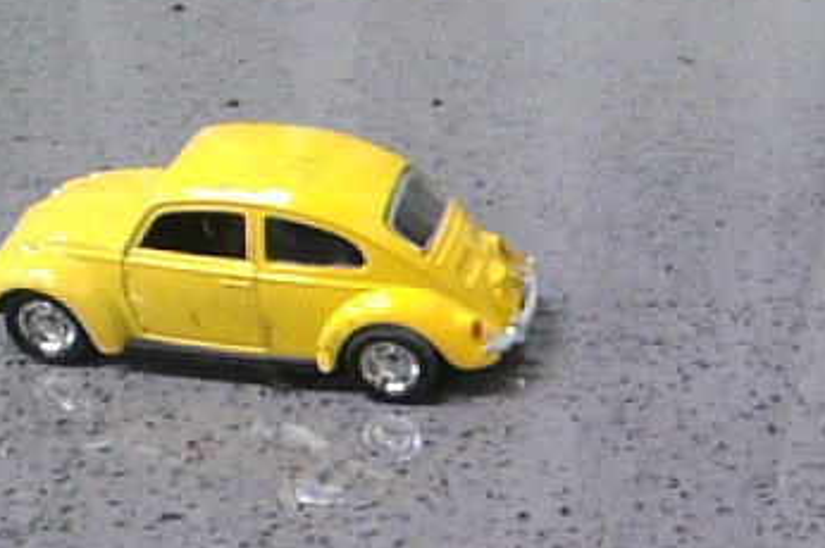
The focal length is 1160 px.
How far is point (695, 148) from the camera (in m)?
0.336
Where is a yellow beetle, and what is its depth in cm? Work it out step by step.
Location: (282, 244)
Edge pixels: (16, 227), (536, 283)
Span in pixels = √((536 - 16)² + (283 - 227)²) = 523 px
Actual span ≈ 10.5 cm
Distance from the camera = focal length × actual span / span in pixels = 1160 × 10.5 / 523 = 23.3 cm
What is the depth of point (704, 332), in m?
0.257
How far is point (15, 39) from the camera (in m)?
0.386
